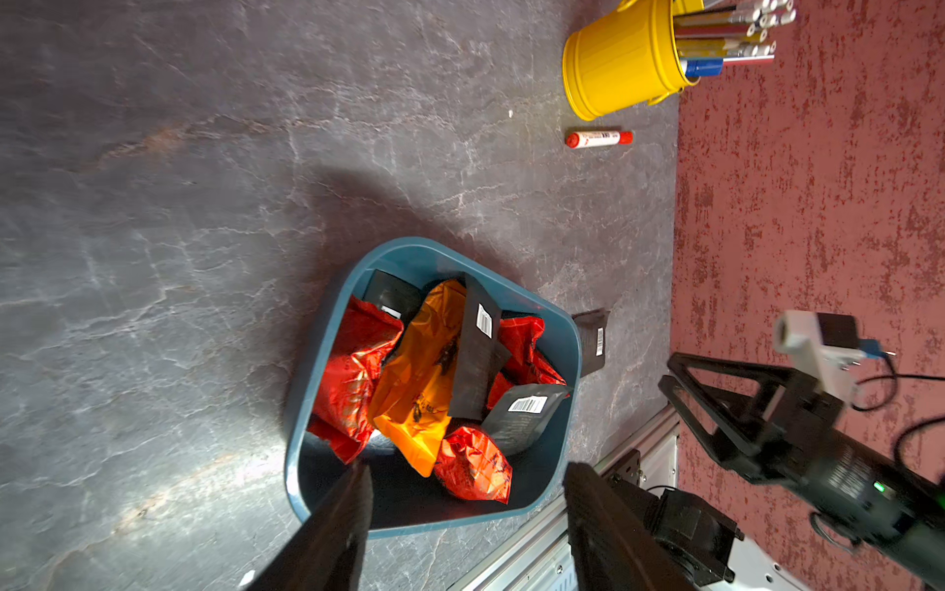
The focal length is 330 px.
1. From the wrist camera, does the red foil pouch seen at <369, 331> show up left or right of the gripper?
left
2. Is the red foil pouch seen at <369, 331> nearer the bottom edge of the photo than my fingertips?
no
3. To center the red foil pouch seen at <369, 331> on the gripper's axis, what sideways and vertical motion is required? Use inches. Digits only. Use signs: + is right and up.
(-2, -1)
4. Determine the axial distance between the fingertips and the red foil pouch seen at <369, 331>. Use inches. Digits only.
4
